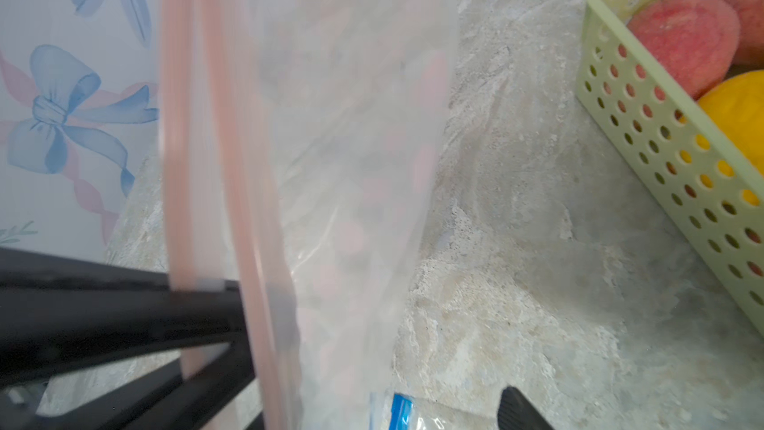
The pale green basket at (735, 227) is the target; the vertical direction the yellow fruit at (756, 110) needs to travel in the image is down.
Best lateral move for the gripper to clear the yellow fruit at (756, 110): left.
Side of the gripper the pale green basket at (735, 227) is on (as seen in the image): right
